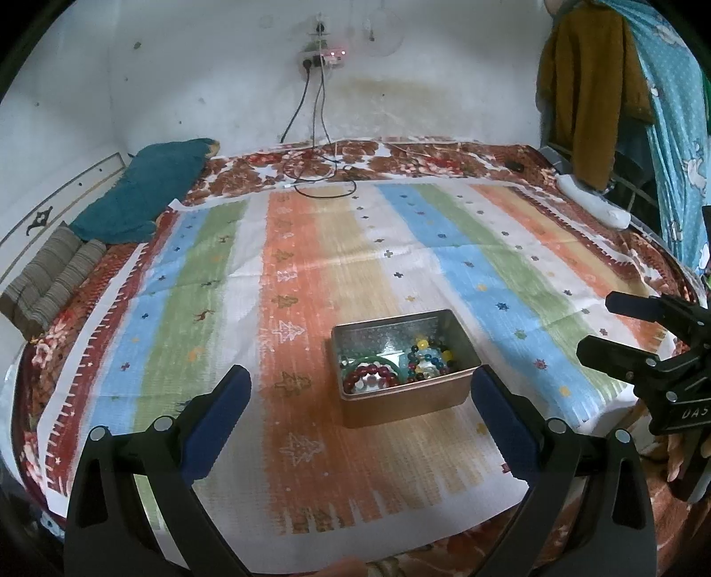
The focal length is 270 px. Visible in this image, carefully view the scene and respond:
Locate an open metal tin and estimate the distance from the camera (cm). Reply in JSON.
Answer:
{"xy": [402, 399], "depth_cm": 24.0}

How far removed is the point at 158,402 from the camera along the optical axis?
25.5 cm

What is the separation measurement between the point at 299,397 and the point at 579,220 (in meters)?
1.03

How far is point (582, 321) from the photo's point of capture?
36.7cm

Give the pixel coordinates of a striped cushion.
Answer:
(53, 275)

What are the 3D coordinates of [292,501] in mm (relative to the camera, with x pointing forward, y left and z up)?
(187, 61, -188)

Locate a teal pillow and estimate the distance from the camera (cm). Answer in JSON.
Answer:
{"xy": [147, 195], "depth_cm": 61.4}

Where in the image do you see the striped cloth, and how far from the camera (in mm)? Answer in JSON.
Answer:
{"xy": [310, 275], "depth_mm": 455}

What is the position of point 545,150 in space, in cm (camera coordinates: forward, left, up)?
(104.9, -97.3, 75.3)

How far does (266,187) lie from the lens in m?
0.79

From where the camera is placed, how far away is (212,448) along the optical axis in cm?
7.0

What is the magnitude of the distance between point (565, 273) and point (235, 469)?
670mm

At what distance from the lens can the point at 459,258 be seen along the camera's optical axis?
49.4 centimetres

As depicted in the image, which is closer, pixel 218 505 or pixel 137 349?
pixel 218 505

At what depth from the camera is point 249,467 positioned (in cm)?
21.0

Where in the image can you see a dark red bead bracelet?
[368, 375]

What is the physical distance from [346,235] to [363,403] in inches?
15.58

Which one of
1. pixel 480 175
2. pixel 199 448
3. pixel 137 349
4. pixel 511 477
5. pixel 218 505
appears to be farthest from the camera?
pixel 480 175

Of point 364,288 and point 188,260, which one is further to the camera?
point 188,260

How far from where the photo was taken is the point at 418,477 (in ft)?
0.69

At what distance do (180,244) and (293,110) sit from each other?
735 millimetres

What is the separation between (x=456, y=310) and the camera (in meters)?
0.39
